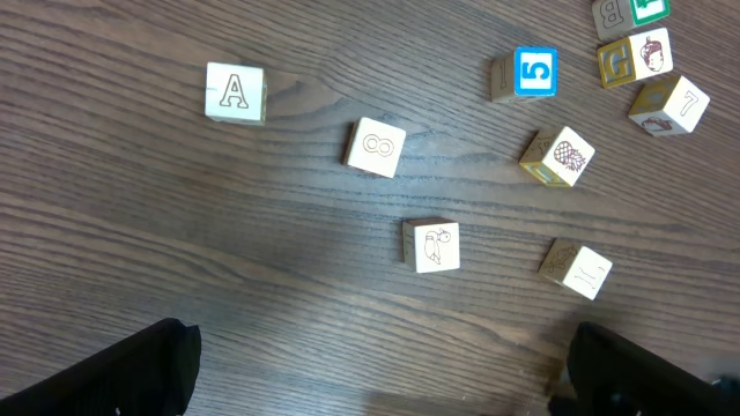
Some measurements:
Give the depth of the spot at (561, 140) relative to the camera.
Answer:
0.250 metres or so.
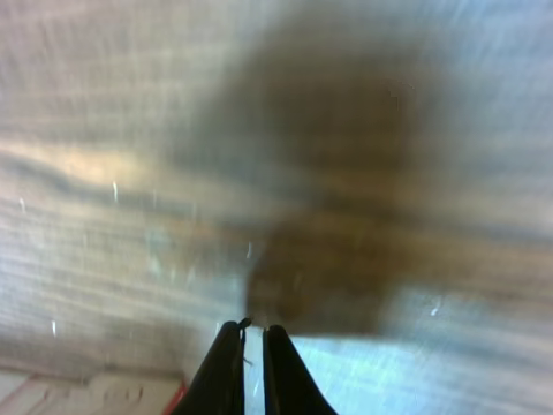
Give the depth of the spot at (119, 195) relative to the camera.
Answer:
0.103 metres or so.
